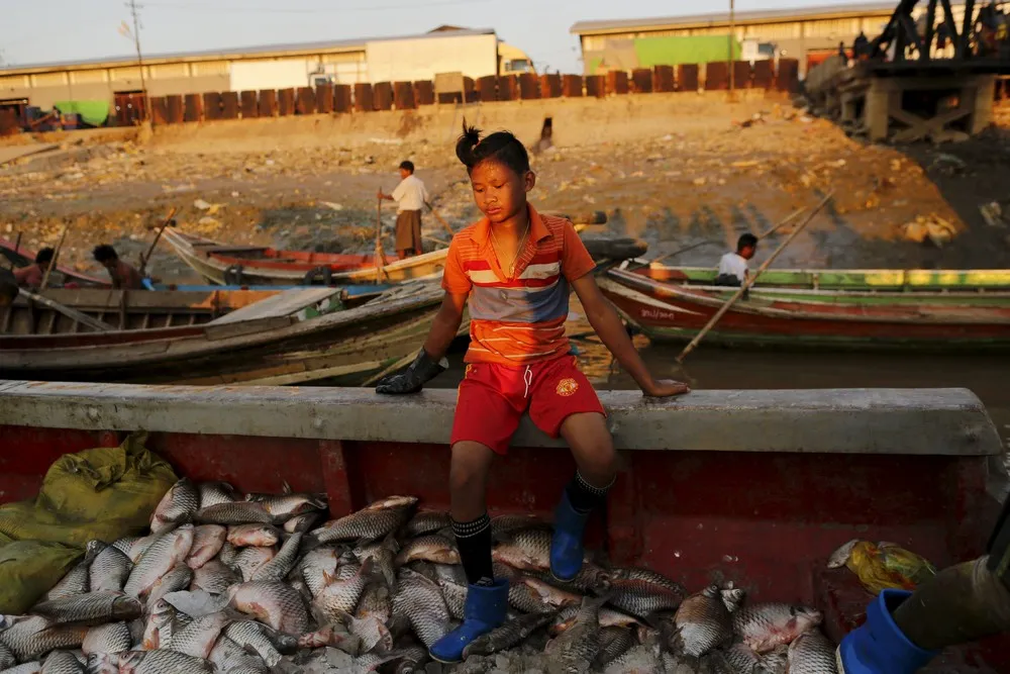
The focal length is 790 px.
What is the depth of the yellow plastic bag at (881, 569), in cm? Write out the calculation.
Endpoints: (839, 546), (918, 584)
True size ≈ 29.5 cm
Apparent size = √((918 − 839)² + (584 − 546)²) = 88 px
Distance = focal length × true size / apparent size = 790 × 29.5 / 88 = 264.8 cm
